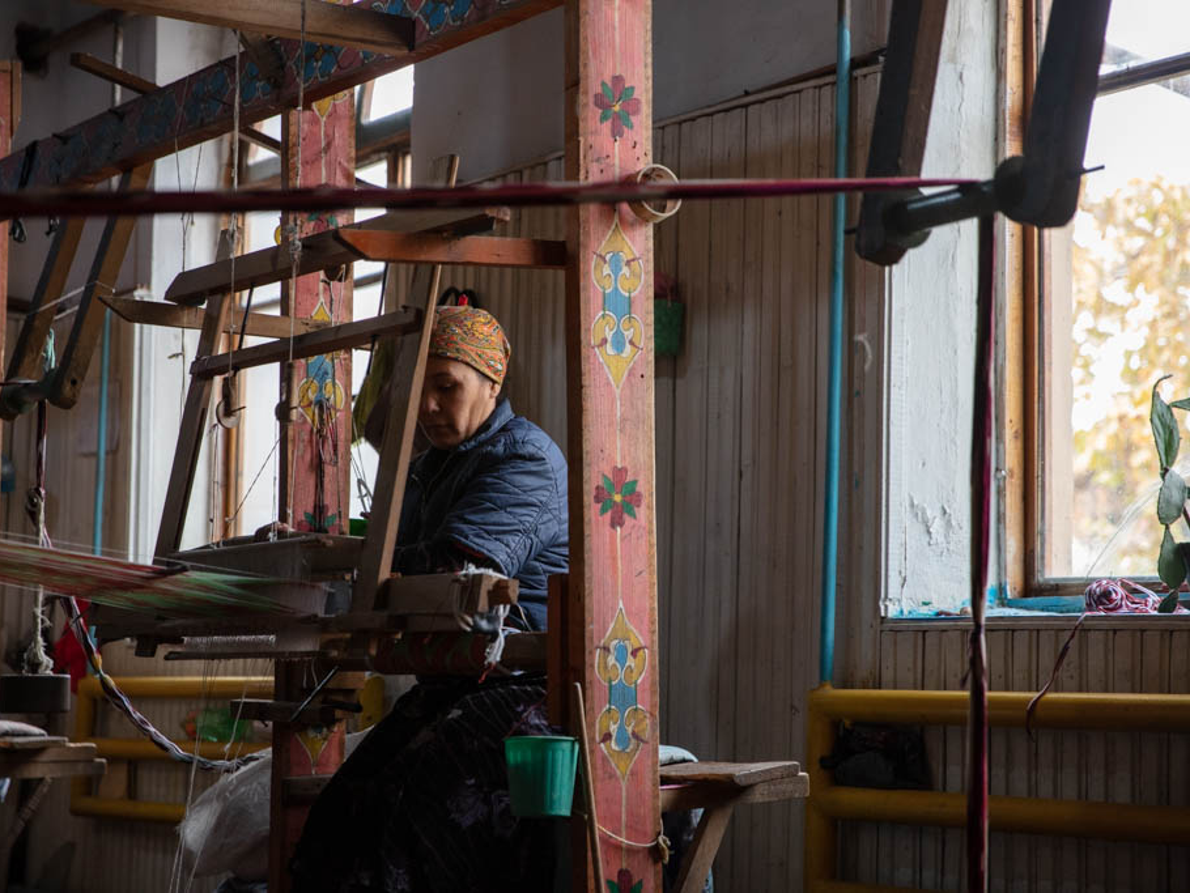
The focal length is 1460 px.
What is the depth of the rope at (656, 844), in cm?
259.2
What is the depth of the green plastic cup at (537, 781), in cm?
240.8
